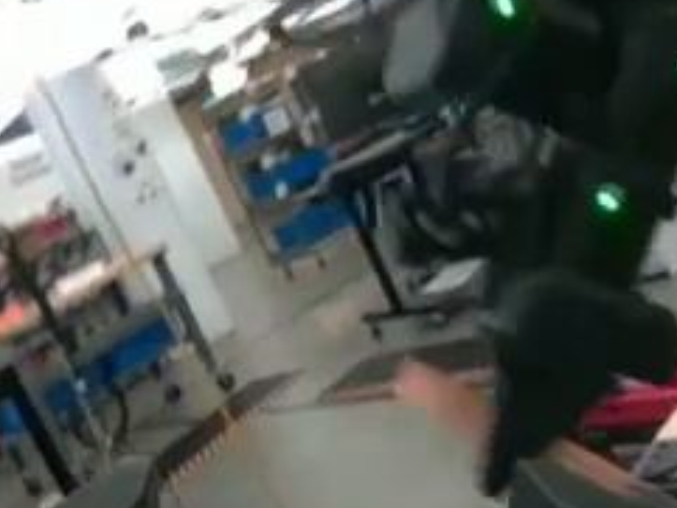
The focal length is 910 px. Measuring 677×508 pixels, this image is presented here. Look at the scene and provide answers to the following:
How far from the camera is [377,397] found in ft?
13.426

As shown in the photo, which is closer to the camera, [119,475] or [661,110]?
[119,475]

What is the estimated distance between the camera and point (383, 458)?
134.62 inches

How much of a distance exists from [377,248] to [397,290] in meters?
0.271

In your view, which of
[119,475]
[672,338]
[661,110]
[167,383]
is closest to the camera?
[119,475]

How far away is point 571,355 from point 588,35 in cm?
13.1

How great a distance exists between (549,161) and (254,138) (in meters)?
4.989

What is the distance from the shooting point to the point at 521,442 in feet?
1.277

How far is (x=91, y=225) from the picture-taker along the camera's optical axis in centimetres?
471.7

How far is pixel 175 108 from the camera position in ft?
16.716

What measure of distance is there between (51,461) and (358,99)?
7.848 feet

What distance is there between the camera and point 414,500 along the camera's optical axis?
299.2cm

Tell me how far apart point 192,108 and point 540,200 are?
489.5 centimetres

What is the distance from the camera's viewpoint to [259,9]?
531.6cm

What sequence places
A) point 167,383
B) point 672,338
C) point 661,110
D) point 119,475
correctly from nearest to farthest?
point 119,475 → point 672,338 → point 661,110 → point 167,383

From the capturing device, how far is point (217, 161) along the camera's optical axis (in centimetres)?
522.8

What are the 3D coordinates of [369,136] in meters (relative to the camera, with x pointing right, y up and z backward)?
(0.150, 0.607, -4.863)

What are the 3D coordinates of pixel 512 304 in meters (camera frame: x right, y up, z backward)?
(0.062, -0.019, -0.332)

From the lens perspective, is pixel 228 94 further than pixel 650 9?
Yes

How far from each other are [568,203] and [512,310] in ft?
0.244

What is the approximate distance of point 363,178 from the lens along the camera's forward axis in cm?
486.4

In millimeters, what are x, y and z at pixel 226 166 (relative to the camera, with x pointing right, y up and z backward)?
(-652, 493, -5251)

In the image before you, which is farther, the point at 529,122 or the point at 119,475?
the point at 529,122
